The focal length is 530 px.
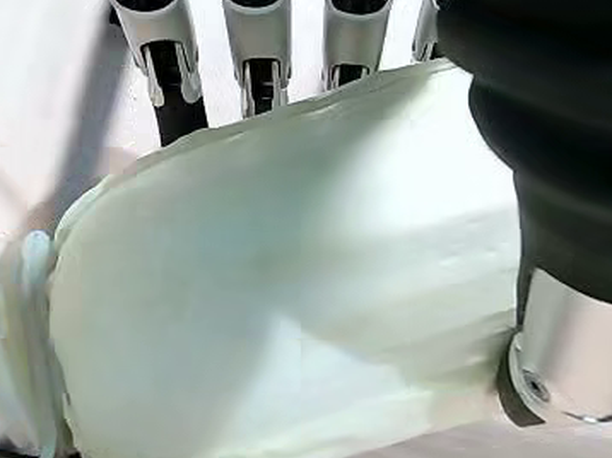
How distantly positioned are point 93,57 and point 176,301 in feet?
0.344

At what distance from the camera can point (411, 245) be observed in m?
0.085

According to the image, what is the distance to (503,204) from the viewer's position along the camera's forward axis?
0.308ft

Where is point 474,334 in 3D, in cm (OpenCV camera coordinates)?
(2.9, 1.8, 9.1)

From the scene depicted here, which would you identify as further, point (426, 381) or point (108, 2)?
point (108, 2)

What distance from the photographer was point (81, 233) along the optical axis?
89mm

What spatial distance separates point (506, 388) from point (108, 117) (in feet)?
0.422

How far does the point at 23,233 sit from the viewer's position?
0.501 feet

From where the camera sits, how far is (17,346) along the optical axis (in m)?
0.080

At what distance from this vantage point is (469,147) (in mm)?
94

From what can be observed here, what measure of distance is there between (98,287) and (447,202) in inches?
2.24

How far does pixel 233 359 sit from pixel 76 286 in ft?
0.087

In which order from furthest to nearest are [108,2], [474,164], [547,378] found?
1. [108,2]
2. [474,164]
3. [547,378]

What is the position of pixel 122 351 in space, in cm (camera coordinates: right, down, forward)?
(-2.8, 1.8, 8.1)

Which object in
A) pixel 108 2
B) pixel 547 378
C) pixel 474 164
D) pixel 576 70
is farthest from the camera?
pixel 108 2

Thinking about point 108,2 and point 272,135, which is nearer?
point 272,135

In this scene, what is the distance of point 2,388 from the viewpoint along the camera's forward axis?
0.079 metres

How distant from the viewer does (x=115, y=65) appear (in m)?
0.158

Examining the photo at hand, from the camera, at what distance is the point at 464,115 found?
0.320ft

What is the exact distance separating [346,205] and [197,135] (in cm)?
3.7

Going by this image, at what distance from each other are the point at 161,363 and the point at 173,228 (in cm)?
2.1

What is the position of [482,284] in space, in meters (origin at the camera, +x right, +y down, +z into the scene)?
(0.030, 0.010, 0.091)

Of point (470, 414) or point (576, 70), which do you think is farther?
point (470, 414)
